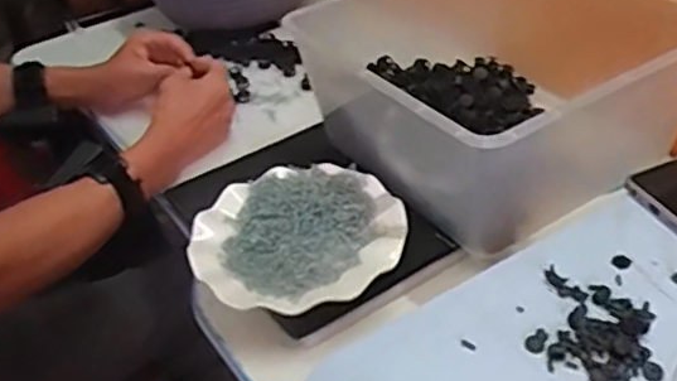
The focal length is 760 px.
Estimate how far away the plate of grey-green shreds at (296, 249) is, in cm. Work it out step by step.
Opposite edges: (189, 265), (406, 208)
Physical size ~ 19.5 cm
Apparent size = sqrt((406 - 189)**2 + (265 - 208)**2) = 224 px
Distance = focal length * physical size / apparent size = 760 * 19.5 / 224 = 66.2 cm
